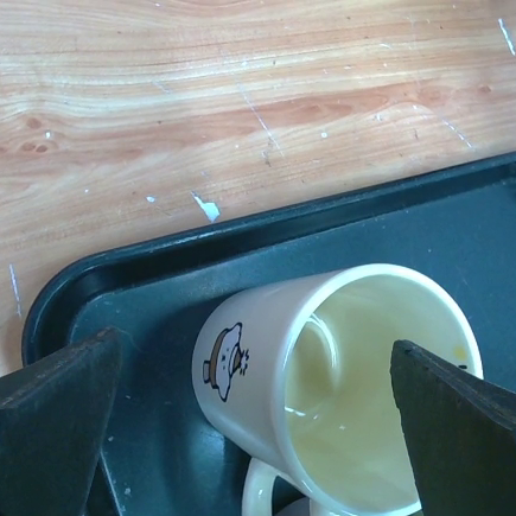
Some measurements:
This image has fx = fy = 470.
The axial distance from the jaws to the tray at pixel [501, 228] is 145 mm.
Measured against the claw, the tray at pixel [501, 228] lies right.
